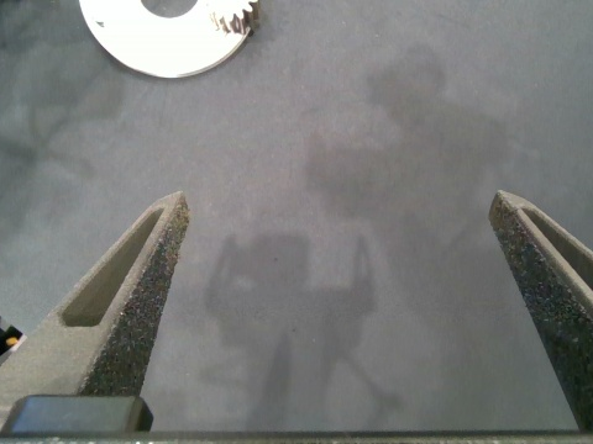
Q: Give me the range from the camera to the point at (384, 199). (in metres)
A: 0.321 meters
Q: Give the depth of the point at (481, 348) relative to the camera. (in metres)
A: 0.321 meters
Q: The point at (467, 190) farther than the point at (576, 342) by (metres)?
A: 0.239 meters
Q: Along the viewing direction, how far away is the point at (250, 234) (metres)?
A: 0.317 meters
Q: What's the z-distance of the point at (488, 45) from the camera (metres)?
A: 0.326 meters
Q: Estimate how far from the lens the point at (1, 67) is. (in metres)
A: 0.315 meters
